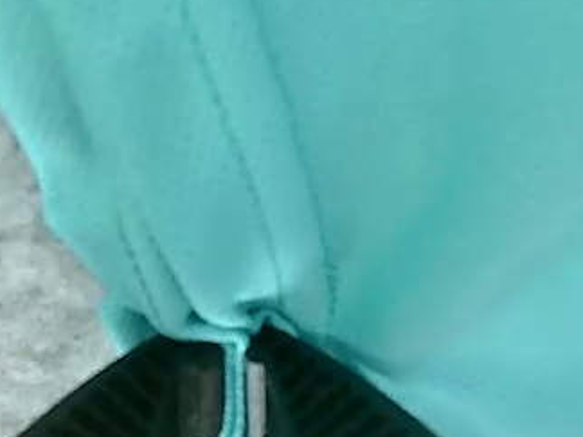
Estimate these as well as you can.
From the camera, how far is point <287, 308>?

Around 12.3 cm.

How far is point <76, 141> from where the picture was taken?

Around 10.4 cm.

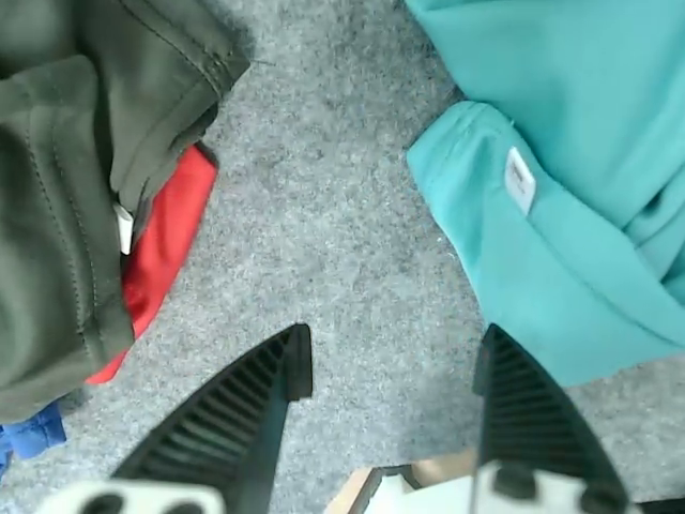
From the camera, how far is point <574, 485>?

Around 7.6 cm.

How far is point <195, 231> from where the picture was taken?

Around 17.1 cm.

